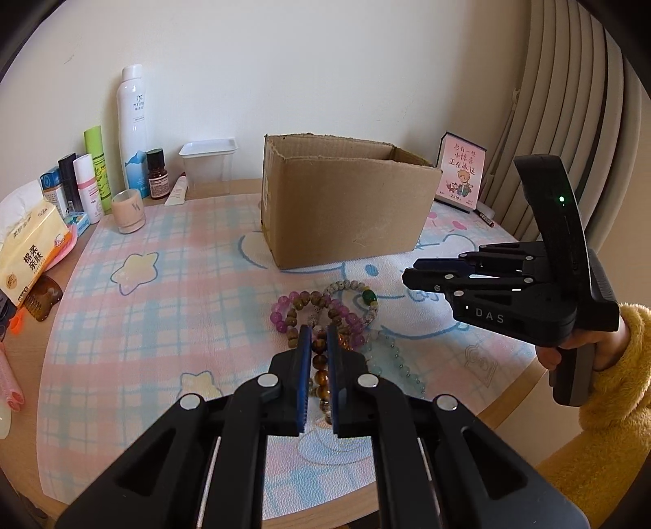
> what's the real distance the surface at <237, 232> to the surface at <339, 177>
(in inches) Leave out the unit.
5.9
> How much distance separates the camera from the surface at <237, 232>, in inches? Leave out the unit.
11.4
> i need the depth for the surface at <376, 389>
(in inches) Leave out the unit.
2.8
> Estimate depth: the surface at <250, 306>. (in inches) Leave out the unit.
8.3
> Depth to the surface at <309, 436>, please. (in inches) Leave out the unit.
5.4
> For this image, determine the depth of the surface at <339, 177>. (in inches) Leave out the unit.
7.8
